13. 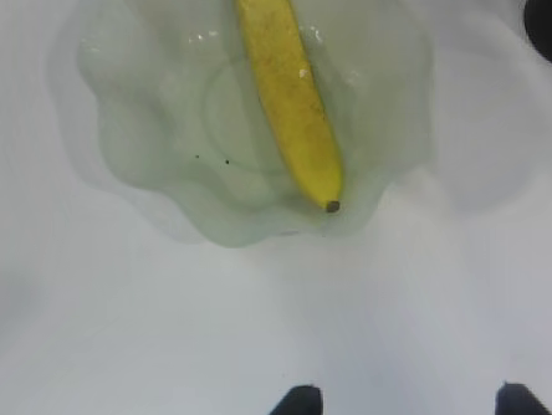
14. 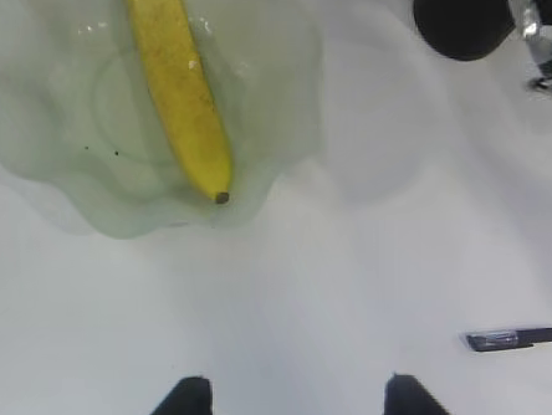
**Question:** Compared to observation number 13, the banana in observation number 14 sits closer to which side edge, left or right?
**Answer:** left

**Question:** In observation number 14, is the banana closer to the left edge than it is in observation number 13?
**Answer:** yes

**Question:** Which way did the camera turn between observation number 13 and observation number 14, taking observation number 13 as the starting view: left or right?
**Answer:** right

